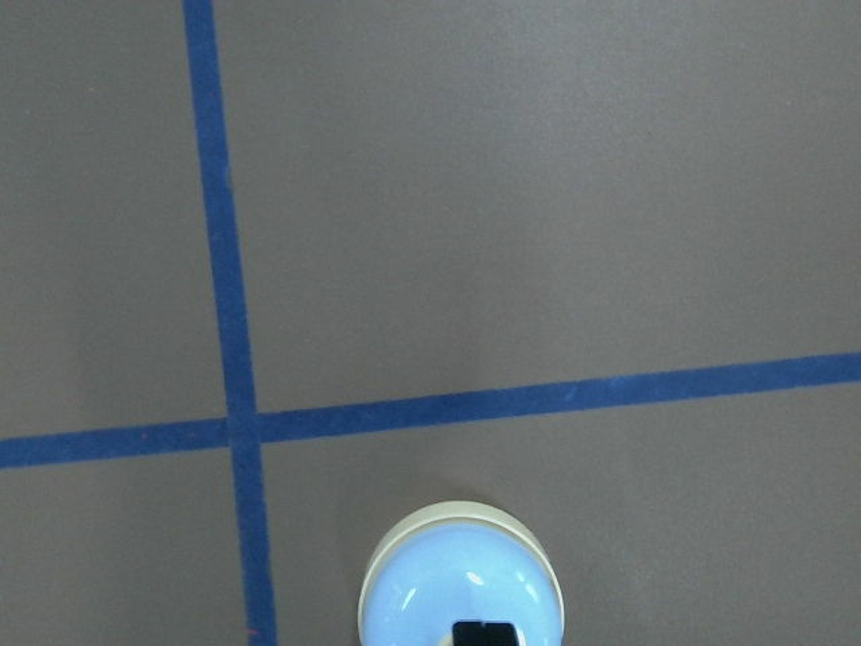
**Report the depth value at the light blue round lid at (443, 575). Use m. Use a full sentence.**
The light blue round lid at (443, 575) is at a depth of 0.183 m.

